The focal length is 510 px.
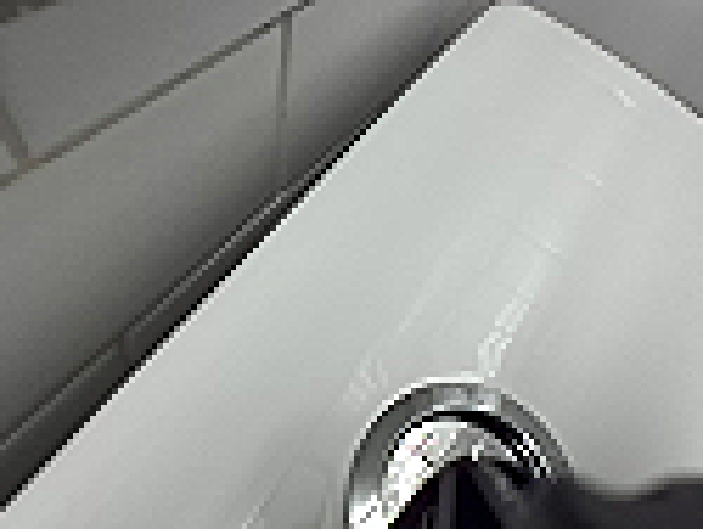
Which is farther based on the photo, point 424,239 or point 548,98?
point 548,98

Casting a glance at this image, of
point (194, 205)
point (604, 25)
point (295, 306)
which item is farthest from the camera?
point (604, 25)

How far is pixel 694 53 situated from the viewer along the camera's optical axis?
10.17 inches

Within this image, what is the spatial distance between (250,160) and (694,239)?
22.1 centimetres

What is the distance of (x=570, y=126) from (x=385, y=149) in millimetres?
97

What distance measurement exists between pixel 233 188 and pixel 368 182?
0.061 meters

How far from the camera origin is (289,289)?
191 millimetres

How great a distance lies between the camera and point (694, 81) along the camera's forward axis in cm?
26.6

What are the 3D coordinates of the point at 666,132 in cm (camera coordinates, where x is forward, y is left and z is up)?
(23.8, -15.5, 6.5)

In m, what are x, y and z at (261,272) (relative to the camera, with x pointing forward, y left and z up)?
(0.194, 0.034, -0.003)

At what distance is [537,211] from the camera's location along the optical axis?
231 millimetres

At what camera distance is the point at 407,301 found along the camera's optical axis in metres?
0.200

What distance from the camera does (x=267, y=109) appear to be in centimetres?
23.8

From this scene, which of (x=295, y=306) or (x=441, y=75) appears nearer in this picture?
(x=295, y=306)

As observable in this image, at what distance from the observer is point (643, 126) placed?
0.810ft

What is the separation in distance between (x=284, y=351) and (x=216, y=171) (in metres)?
0.090

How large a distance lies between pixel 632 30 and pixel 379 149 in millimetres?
169

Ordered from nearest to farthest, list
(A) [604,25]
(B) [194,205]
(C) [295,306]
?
(C) [295,306], (B) [194,205], (A) [604,25]

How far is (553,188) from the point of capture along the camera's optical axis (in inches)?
9.21

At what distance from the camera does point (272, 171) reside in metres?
0.238

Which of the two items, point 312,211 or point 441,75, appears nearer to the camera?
point 312,211

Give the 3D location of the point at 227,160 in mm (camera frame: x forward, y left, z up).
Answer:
(228, 54, 46)

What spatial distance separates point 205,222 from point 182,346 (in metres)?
0.055
